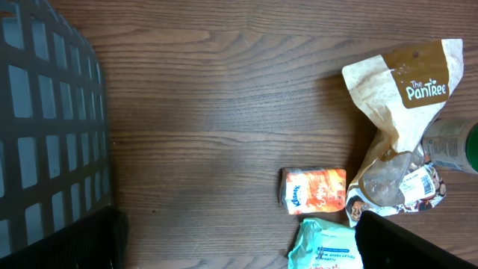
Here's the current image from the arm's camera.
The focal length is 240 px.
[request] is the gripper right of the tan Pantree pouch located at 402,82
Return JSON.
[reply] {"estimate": false}
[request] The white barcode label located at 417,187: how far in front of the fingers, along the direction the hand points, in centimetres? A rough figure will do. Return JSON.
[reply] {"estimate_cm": 17}
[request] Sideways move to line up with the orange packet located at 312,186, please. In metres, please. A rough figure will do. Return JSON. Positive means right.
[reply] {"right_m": 0.09}
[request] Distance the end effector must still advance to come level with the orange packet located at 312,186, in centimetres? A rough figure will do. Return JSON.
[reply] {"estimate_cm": 16}
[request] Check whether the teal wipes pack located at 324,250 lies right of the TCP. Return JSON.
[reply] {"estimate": true}
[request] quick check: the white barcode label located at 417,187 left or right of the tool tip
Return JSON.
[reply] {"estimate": "right"}
